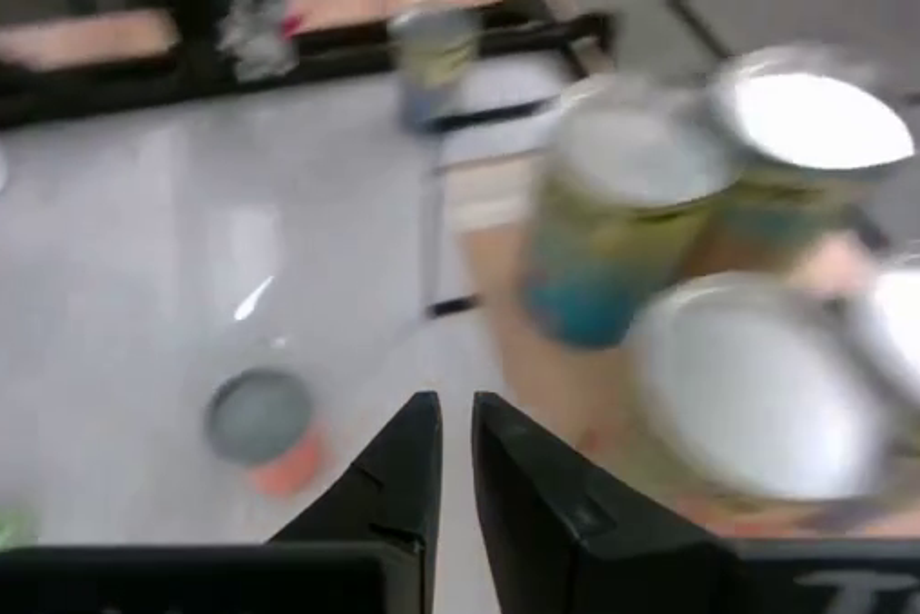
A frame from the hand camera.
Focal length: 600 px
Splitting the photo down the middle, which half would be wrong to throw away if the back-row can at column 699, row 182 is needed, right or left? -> right
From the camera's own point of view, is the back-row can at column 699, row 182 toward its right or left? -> right
